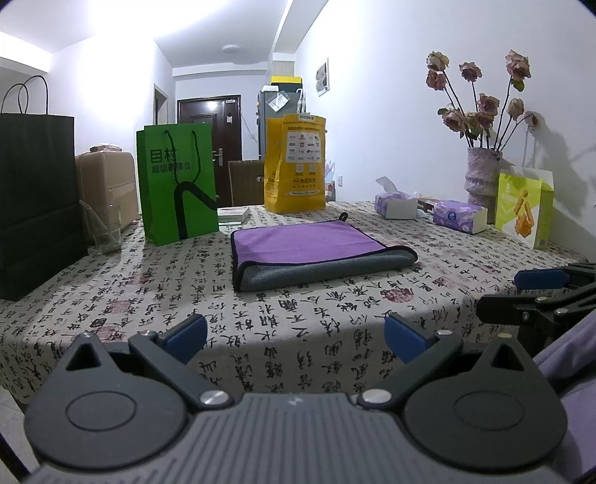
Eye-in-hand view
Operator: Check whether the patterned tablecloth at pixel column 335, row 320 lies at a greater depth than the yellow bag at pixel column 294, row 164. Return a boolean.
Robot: False
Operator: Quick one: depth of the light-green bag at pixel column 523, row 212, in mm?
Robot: 539 millimetres or so.
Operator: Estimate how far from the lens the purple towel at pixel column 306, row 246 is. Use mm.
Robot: That's 534 millimetres.
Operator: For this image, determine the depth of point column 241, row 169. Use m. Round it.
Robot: Depth: 1.50 metres.
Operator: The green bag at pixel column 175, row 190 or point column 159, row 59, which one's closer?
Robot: The green bag at pixel column 175, row 190.
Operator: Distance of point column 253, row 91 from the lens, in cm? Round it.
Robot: 439 centimetres, roughly.
